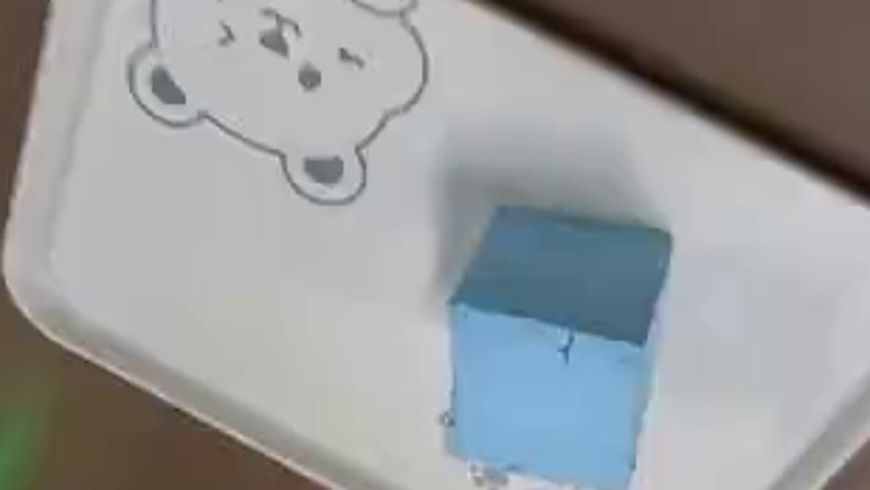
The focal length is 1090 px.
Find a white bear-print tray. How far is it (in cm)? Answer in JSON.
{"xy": [285, 125], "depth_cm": 37.6}
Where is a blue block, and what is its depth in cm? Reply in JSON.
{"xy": [553, 308], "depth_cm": 32.2}
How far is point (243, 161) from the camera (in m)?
0.389
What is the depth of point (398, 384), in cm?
42.1
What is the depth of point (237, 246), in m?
0.409
